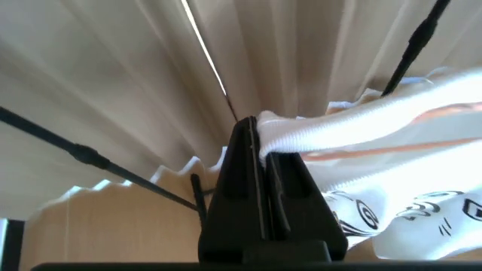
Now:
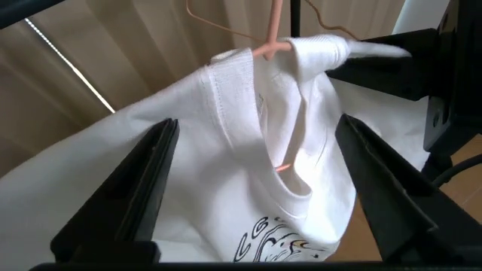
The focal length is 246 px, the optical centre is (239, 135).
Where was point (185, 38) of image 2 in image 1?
out of view
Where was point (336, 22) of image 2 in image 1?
out of view
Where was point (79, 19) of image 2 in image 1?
out of view
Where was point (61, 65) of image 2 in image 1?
out of view
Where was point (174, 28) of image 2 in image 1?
out of view
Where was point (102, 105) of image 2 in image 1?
[187, 17]
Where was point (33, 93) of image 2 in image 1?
out of view
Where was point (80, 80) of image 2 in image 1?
out of view
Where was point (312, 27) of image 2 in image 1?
out of view
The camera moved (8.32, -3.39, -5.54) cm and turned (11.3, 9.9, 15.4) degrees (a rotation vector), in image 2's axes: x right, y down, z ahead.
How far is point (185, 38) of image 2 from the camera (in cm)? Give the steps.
Same point in image 1: out of view, so can't triangulate
Depth ≈ 71.7 cm
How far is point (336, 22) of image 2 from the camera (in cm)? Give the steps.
Same point in image 1: out of view, so can't triangulate
Depth ≈ 102.3 cm
